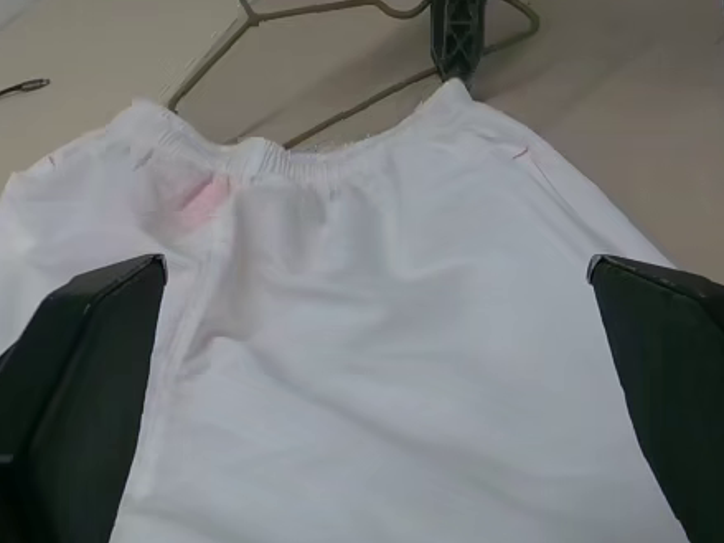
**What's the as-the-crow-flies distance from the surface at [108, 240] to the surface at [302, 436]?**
About 19.9 centimetres

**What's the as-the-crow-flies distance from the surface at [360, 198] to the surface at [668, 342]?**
About 25.5 centimetres

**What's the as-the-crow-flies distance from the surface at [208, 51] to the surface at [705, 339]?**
About 52.4 centimetres

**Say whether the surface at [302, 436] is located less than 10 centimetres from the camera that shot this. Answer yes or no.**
No

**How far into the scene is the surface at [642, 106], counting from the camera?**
About 33.8 centimetres

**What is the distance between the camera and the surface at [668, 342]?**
About 8.6 centimetres

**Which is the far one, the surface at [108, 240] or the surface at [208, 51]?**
The surface at [208, 51]

